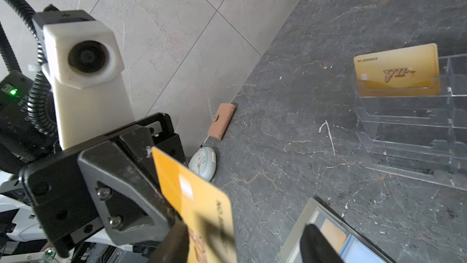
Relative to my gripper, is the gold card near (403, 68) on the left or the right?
Right.
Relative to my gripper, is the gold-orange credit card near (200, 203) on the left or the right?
Left.
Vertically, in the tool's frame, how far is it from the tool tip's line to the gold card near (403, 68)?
Up by 8 millimetres.
